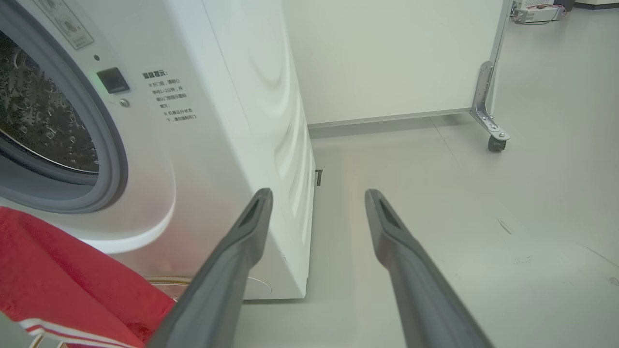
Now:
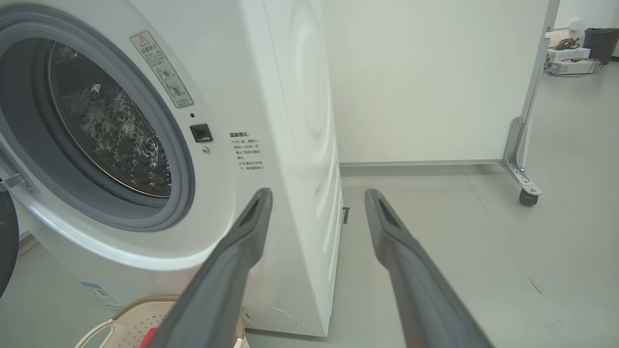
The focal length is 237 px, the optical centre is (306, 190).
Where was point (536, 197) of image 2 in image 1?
[504, 142]
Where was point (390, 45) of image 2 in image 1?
out of view
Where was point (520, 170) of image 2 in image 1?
[489, 117]
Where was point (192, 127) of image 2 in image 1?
[101, 74]
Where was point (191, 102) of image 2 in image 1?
[91, 40]
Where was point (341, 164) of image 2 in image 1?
[310, 125]
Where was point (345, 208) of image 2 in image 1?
[318, 170]
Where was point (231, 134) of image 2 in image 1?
[145, 75]
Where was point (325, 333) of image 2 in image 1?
[302, 295]
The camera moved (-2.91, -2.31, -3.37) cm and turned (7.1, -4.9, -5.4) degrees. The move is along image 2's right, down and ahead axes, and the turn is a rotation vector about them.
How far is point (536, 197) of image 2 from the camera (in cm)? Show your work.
In image 1: (504, 142)
Lens distortion: too large to triangulate
Estimated depth ≈ 70.3 cm
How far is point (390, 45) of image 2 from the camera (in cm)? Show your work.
In image 1: out of view, so can't triangulate
Estimated depth ≈ 71.4 cm
